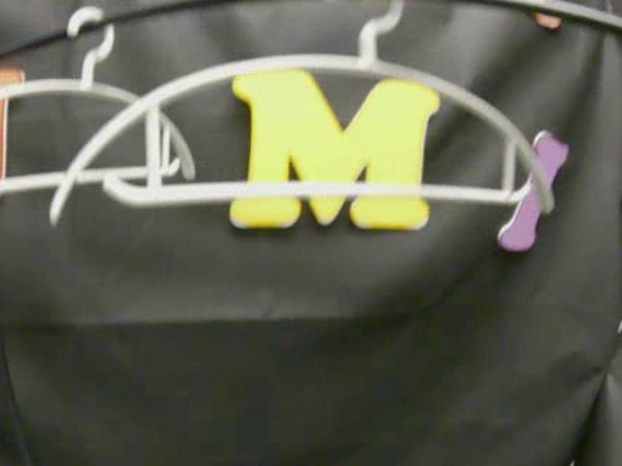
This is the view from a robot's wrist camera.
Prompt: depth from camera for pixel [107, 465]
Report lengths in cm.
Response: The range from the camera to pixel [107, 465] is 70 cm.

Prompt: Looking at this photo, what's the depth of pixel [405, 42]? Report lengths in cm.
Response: The depth of pixel [405, 42] is 72 cm.

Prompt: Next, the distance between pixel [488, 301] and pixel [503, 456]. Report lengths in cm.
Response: Pixel [488, 301] and pixel [503, 456] sit about 44 cm from each other.

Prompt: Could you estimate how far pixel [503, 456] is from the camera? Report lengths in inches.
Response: From where the picture was taken, pixel [503, 456] is about 35 in away.

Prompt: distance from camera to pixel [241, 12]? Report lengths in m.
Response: In this image, the depth of pixel [241, 12] is roughly 0.65 m.

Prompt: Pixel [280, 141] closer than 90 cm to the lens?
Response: Yes.

